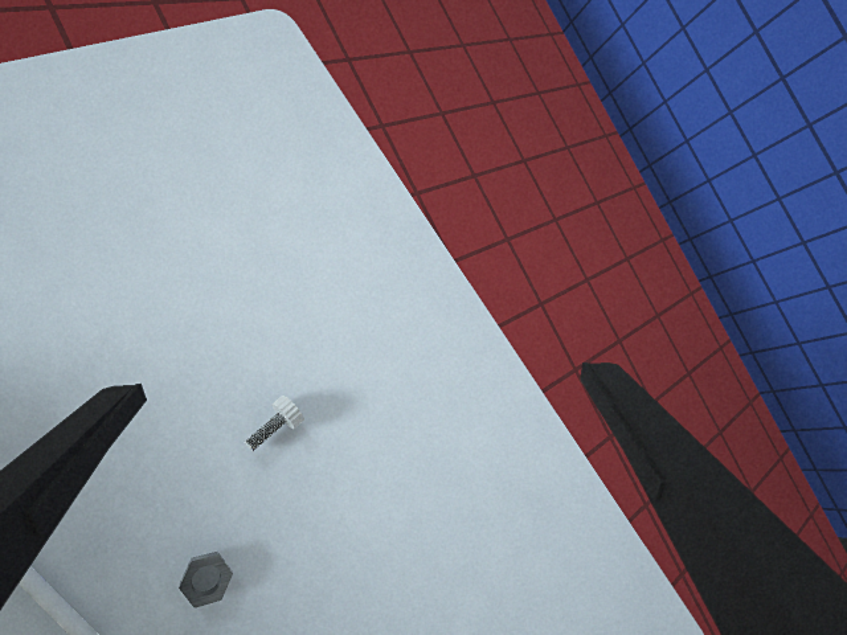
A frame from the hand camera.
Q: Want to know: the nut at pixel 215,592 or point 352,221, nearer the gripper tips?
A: the nut at pixel 215,592
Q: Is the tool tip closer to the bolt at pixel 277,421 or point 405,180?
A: the bolt at pixel 277,421
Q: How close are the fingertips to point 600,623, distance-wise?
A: ~23.2cm
